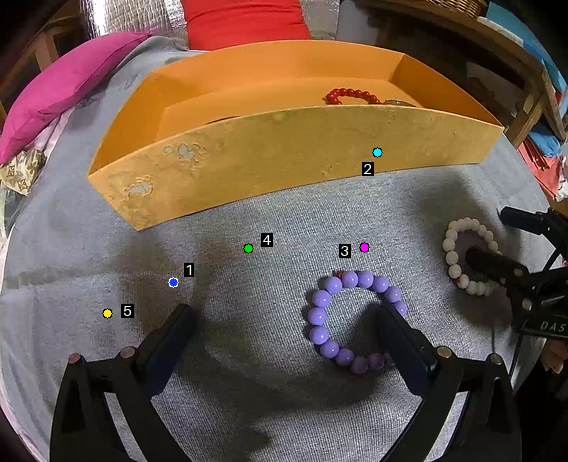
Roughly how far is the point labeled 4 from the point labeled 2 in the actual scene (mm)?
~106mm
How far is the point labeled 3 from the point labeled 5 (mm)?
~171mm
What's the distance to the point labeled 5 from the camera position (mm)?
~104mm
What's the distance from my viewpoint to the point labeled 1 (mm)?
~116mm
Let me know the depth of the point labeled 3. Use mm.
~122mm
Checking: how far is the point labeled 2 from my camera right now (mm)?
~129mm
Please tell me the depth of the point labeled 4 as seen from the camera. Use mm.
~125mm
